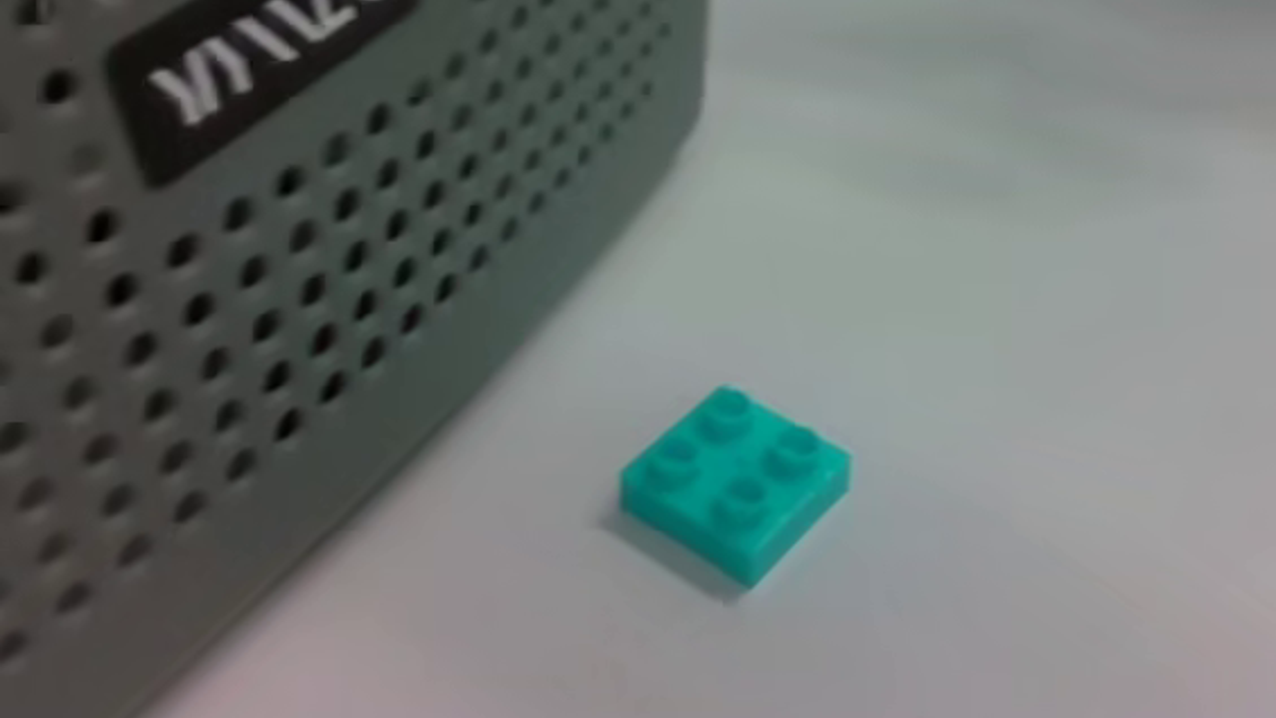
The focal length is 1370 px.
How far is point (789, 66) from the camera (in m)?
0.40
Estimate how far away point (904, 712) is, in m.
0.23
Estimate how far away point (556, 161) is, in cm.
27.7
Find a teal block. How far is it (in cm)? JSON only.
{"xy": [735, 482], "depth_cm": 25.2}
